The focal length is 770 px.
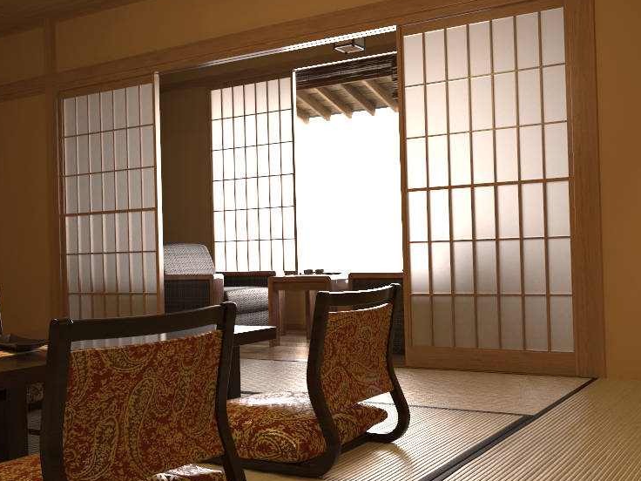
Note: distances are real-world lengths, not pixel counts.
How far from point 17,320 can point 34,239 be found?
67cm

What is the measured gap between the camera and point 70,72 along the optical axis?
5.86 metres

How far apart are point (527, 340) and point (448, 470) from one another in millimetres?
4730

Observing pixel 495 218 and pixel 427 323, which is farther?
pixel 427 323

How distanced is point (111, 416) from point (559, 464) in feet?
4.48

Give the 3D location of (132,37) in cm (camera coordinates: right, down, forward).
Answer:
(-132, -143, 553)

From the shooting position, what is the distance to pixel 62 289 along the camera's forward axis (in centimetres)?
595

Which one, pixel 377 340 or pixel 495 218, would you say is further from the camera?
pixel 495 218

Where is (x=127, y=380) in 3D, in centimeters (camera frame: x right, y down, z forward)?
(-40, 29, 163)

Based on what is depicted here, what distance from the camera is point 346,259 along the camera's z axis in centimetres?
1368

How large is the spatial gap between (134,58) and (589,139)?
3.24 metres

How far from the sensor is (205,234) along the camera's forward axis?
7408mm

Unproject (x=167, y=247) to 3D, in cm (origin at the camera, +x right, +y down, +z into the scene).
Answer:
(-121, 5, 621)

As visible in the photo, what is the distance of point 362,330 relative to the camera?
2416 millimetres

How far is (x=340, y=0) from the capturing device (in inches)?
180

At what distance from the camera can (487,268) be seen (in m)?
6.91

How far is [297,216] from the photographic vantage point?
6822 mm

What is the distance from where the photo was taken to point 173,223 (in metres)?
7.63

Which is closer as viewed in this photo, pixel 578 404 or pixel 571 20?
pixel 578 404

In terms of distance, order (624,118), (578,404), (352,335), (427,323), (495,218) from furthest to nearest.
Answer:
1. (427,323)
2. (495,218)
3. (624,118)
4. (578,404)
5. (352,335)

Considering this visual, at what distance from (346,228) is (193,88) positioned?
21.5 ft

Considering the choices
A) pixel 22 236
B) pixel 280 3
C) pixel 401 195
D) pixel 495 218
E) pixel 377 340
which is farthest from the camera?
pixel 22 236

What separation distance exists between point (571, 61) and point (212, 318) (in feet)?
8.96
